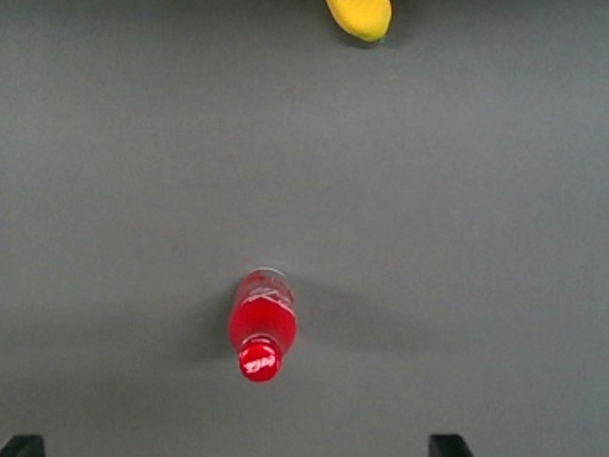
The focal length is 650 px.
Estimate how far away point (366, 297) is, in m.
0.601
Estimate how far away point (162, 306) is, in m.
0.602
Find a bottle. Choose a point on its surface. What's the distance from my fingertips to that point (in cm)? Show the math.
Where the fingertips would meet: at (230, 446), depth ≈ 15.5 cm
Bottle: at (264, 322), depth ≈ 46.0 cm
Ahead = object depth - fingertip depth = 46.0 - 15.5 = 30.5 cm
Right of the fingertips ≈ 0.4 cm
Down from the fingertips ≈ 1.7 cm
Total distance = sqrt(ahead^2 + right^2 + down^2) = sqrt(30.5^2 + 0.4^2 + 1.7^2) = 30.5 cm
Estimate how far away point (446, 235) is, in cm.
59.5
